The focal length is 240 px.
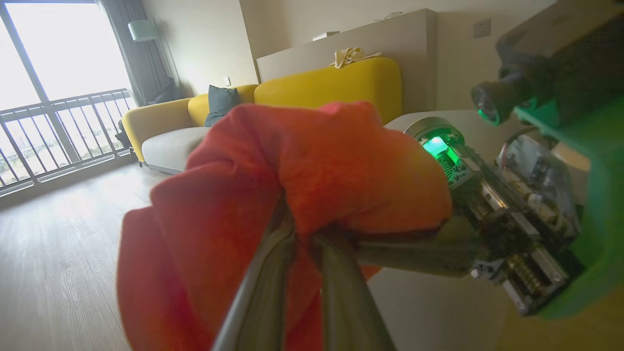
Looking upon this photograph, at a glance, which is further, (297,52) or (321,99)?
(297,52)

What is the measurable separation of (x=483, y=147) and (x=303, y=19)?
75.88 inches

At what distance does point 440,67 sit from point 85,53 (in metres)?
3.64

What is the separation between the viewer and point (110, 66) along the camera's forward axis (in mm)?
2802

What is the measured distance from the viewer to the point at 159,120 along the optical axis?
2.37 m

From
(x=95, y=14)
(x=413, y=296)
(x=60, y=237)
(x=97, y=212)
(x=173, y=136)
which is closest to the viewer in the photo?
(x=413, y=296)

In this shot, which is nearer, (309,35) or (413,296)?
(413,296)

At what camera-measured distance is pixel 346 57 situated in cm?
144.0

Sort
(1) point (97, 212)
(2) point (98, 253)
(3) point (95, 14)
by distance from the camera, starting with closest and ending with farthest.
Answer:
(2) point (98, 253) → (1) point (97, 212) → (3) point (95, 14)

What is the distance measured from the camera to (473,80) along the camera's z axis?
4.616 ft

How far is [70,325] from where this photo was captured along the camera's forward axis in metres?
0.77

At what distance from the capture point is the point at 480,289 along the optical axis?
351 millimetres

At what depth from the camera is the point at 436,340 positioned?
0.39 meters

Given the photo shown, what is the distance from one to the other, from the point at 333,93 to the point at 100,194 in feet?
7.01

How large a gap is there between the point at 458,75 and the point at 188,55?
2660mm

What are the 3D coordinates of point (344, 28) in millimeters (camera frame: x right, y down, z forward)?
(266, -1096, 1860)

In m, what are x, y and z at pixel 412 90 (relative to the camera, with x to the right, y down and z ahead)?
(0.623, -0.474, 1.449)

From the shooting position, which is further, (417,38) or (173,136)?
(173,136)

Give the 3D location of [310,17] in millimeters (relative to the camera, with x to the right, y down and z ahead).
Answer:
(3, -1264, 1989)

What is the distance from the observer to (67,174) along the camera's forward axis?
2.46 m

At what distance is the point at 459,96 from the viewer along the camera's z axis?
1482 millimetres

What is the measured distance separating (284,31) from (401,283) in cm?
232.6

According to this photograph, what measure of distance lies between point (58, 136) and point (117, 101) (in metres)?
0.71
